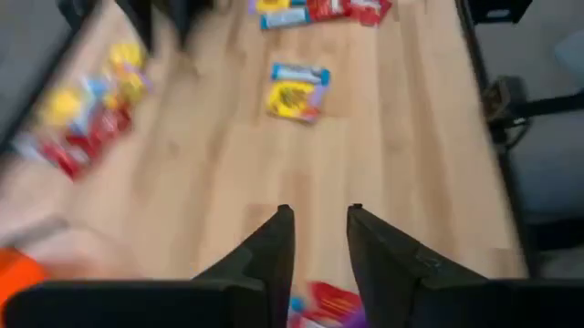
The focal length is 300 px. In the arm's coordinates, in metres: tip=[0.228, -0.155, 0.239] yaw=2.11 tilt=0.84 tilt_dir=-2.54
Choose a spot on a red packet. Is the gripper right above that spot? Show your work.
Red packet: at (331, 301)
Spot straight below the gripper: (321, 288)
Offset right in the picture: about 0.010 m
Offset up in the picture: about -0.014 m
Picture right, in the arm's axes = (cos(yaw), sin(yaw)) = (cos(2.11), sin(2.11)) = (-0.513, 0.858)
Picture up, in the arm's axes = (-sin(yaw), cos(yaw)) = (-0.858, -0.513)
Move = offset right * picture right + offset up * picture up = 0.010 * (-0.513, 0.858) + (-0.014) * (-0.858, -0.513) = (0.007, 0.016) m
Target = tip + move = (0.228, -0.155) + (0.007, 0.016) = (0.235, -0.139) m
Distance to move = sqrt(0.007^2 + 0.016^2) = 0.017 m
Lined up (within 0.02 m)? 0.017 < 0.02, so yes
